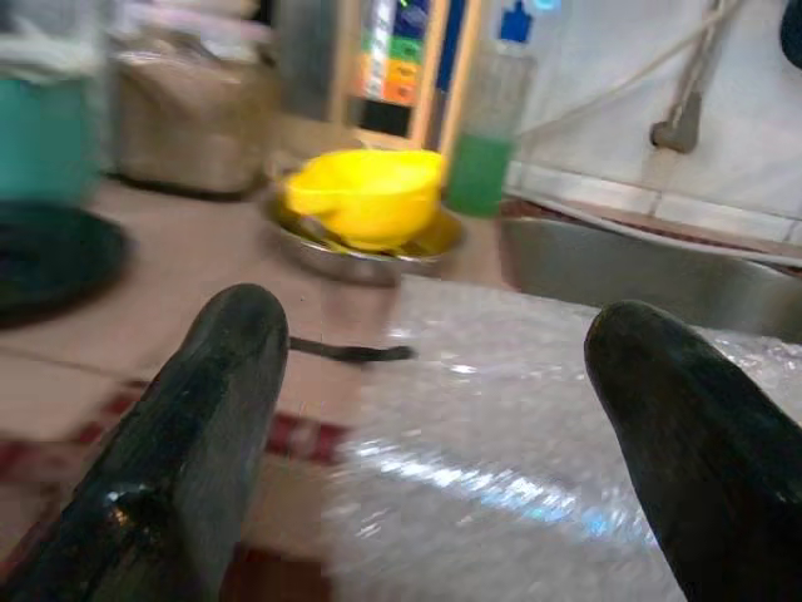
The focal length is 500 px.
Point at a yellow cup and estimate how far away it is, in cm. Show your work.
Pixel: (374, 197)
Endpoints: (287, 198), (437, 202)
Span in pixels = sqrt((437 - 287)**2 + (202 - 198)**2) = 150 px
True span ~ 11.3 cm
Distance = focal length * true span / span in pixels = 500 * 11.3 / 150 = 37.7 cm
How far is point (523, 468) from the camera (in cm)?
20.6
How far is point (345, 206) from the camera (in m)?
0.352
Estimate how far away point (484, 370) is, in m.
0.256
